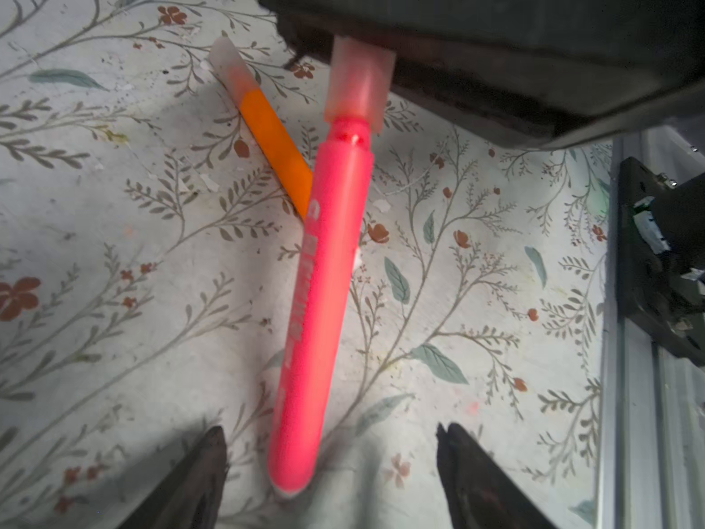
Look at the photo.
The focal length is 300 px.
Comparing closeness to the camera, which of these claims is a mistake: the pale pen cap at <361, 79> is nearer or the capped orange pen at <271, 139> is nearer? The capped orange pen is nearer.
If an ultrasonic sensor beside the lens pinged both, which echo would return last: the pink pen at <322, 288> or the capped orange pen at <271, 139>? The capped orange pen.
